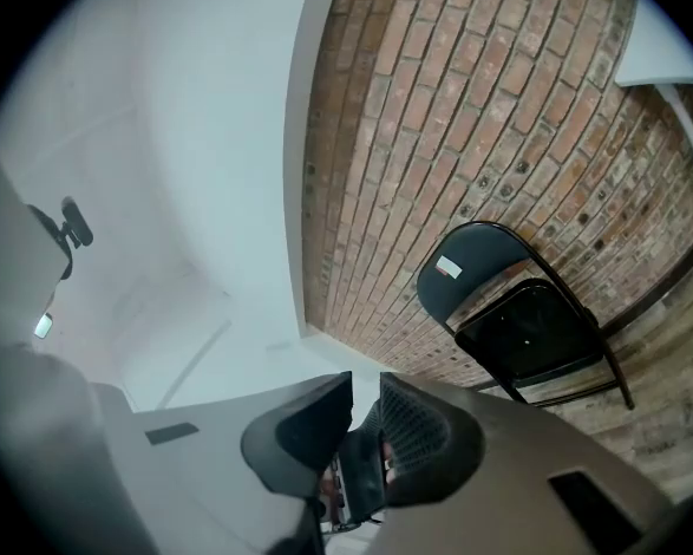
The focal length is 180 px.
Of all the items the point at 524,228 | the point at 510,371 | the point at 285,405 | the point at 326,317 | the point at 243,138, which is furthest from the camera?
the point at 326,317

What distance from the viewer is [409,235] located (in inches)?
21.69

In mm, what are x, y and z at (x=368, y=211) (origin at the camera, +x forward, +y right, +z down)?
(570, 72, -218)

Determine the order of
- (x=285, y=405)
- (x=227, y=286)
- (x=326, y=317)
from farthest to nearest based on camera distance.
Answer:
(x=227, y=286) > (x=326, y=317) > (x=285, y=405)

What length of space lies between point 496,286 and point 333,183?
65.1 centimetres

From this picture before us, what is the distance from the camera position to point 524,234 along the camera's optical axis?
0.347 metres

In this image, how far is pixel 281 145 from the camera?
1.314 feet

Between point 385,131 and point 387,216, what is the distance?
249 mm

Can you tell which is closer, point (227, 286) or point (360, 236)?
point (360, 236)

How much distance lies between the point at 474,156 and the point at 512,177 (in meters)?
0.110

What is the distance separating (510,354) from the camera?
0.449 meters

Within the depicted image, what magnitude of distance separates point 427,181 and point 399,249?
24.8cm

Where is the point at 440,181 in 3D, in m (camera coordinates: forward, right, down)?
(0.400, 0.243, -0.256)

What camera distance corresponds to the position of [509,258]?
1.121 feet

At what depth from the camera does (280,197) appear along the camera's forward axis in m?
0.522

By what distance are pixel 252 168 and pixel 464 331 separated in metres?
0.909

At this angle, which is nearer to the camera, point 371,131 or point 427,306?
point 371,131

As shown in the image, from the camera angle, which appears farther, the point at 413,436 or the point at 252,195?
the point at 252,195

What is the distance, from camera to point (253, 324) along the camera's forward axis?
148.6cm

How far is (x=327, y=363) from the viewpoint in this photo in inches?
52.27

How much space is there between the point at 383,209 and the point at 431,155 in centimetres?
21.4

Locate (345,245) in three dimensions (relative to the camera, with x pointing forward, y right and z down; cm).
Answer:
(71.6, -0.5, -13.1)

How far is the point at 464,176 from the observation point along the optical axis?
1.184 ft
